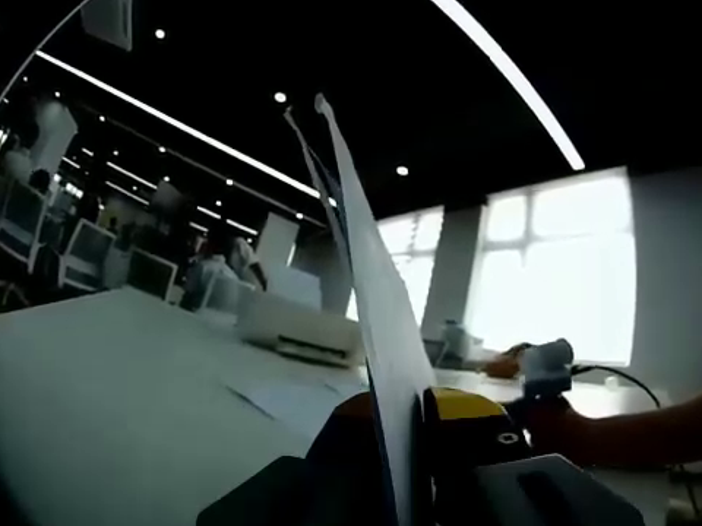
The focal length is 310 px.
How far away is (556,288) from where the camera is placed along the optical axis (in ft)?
7.227

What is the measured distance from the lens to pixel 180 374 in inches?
12.73

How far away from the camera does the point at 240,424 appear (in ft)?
0.829

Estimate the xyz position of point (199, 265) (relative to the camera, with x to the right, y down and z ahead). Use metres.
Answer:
(-1.264, 0.034, 2.338)

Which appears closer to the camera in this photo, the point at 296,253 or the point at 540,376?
the point at 540,376

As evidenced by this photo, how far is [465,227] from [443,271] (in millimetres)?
585

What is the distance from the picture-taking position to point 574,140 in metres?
1.775

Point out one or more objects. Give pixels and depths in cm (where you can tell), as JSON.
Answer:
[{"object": "white printer", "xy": [300, 325], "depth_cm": 87.2}, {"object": "white desk", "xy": [92, 389]}, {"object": "cable", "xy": [638, 383]}]

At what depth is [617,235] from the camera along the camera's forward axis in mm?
1802

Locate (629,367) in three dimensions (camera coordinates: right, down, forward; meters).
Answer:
(1.891, 0.801, 1.409)

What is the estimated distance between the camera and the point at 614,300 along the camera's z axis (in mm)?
1689

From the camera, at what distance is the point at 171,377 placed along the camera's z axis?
299 millimetres

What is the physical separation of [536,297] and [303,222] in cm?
491.7

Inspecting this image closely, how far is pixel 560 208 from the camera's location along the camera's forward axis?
2397 mm

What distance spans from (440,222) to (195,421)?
3.914 metres

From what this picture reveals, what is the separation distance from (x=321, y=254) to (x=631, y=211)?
534.5 cm

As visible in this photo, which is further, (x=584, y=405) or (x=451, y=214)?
(x=451, y=214)
